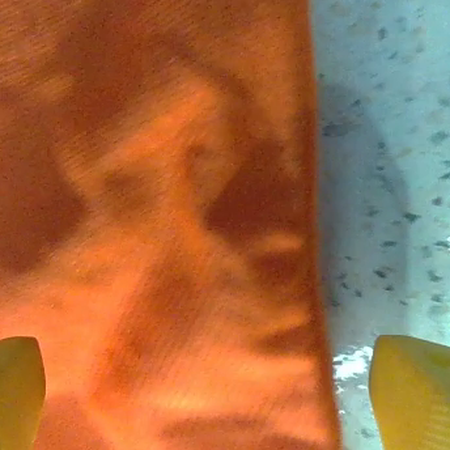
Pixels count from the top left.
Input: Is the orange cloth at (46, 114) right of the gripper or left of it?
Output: Left, I think.
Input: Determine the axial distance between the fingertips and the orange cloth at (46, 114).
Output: About 37 millimetres.
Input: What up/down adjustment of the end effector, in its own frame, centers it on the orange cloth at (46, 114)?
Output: Shift 34 millimetres up.
